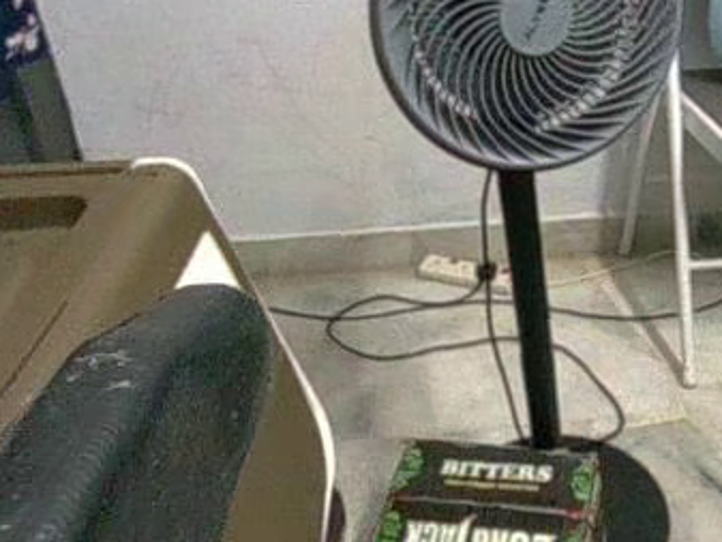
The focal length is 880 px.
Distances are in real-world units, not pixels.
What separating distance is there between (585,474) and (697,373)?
0.430m

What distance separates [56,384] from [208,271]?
34.6cm

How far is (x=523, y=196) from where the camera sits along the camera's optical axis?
859mm

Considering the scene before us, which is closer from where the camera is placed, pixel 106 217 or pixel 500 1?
pixel 106 217

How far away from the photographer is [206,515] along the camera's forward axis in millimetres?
87

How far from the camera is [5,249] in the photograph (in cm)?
39.8

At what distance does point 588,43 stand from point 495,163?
12.4 centimetres

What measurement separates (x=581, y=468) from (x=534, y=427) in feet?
0.273

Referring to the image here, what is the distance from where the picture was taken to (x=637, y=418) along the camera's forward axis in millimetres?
1198

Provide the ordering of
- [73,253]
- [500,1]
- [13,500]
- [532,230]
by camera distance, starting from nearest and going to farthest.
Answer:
[13,500] → [73,253] → [500,1] → [532,230]

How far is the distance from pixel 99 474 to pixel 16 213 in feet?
1.225

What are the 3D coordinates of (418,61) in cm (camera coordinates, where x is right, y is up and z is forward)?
(4.7, 16.7, 70.0)

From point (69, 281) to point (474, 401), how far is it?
982 millimetres

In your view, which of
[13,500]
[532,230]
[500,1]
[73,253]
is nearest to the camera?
[13,500]

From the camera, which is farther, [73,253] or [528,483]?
[528,483]

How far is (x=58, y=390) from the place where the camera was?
2.87 inches

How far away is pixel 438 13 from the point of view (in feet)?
2.262

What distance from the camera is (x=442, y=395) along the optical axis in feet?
4.214

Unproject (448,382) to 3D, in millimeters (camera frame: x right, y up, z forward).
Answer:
(133, -168, 1311)

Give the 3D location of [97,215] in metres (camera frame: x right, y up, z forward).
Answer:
(-0.110, 0.023, 0.390)

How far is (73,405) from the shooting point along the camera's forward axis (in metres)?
0.071

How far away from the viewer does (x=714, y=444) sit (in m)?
1.141

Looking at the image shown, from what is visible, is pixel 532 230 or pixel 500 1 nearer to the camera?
pixel 500 1
